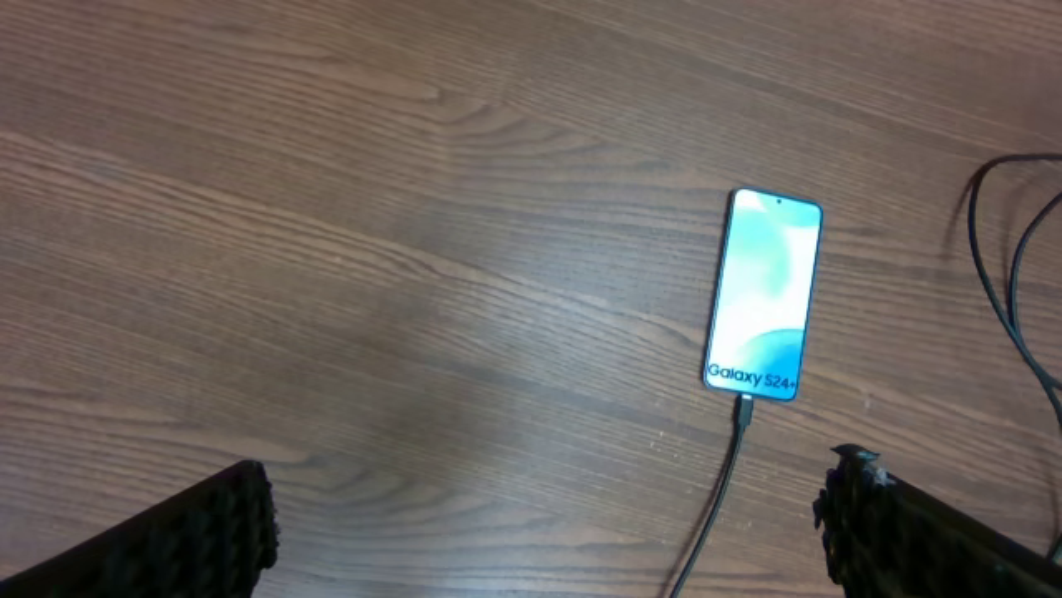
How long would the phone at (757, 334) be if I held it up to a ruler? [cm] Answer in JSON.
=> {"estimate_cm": 15.6}
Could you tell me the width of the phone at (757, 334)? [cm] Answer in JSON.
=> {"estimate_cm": 7.4}
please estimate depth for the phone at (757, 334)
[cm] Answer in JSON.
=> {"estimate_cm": 41.2}
